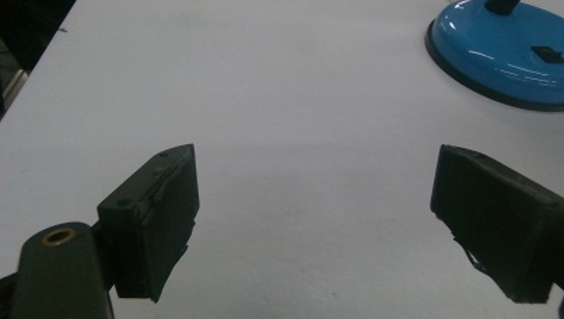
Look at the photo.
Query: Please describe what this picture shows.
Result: The picture shows a mostly empty, pale work surface with two dark gripper fingers in the foreground and part of a rounded blue object, apparently a lamp base, at the upper right.
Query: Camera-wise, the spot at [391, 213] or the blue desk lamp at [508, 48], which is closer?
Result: The spot at [391, 213].
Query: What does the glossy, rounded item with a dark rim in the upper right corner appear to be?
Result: The base of a lamp
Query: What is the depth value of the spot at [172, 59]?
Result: 243 millimeters.
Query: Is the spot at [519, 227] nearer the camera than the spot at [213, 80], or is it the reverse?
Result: The spot at [519, 227].
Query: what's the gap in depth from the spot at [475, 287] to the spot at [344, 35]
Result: 132 millimeters.
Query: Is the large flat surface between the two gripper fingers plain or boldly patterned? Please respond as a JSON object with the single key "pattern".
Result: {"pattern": "plain"}
